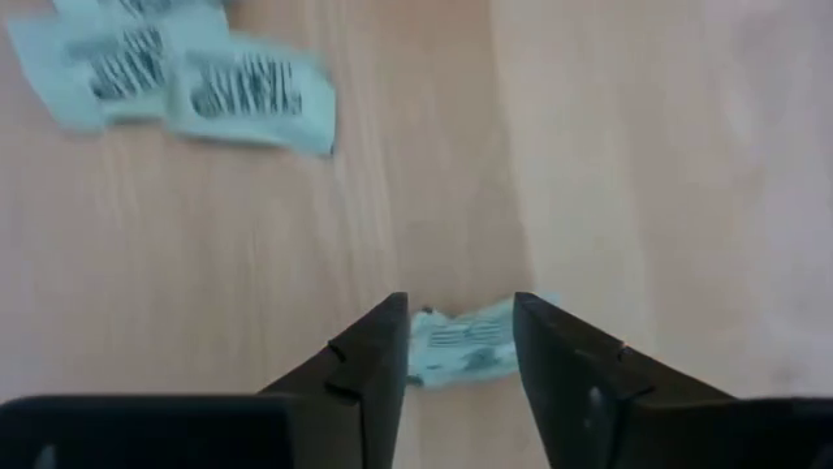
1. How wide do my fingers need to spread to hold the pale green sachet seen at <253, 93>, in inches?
1.3 inches
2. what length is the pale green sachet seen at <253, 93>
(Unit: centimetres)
5.0 centimetres
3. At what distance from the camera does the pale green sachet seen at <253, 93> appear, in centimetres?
13.7 centimetres
